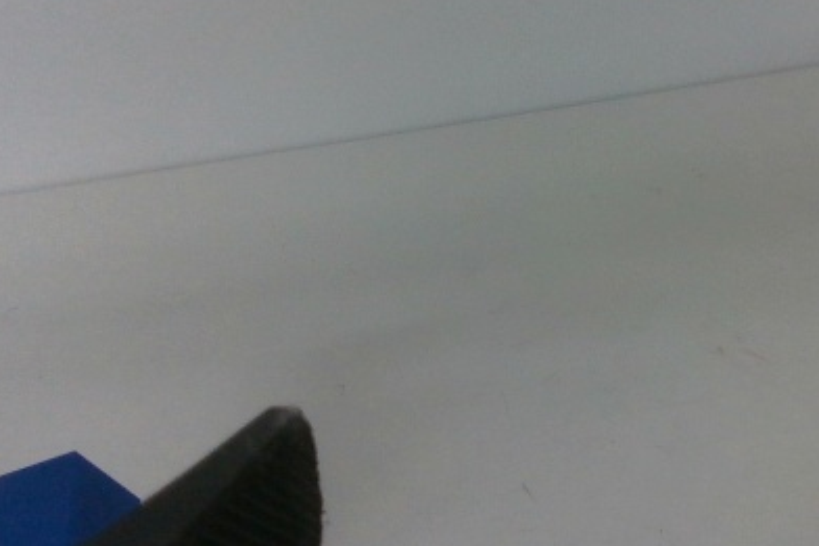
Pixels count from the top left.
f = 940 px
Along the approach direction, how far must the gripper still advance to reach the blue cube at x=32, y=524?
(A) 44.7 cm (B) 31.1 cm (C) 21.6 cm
C
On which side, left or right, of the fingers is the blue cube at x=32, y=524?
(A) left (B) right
A
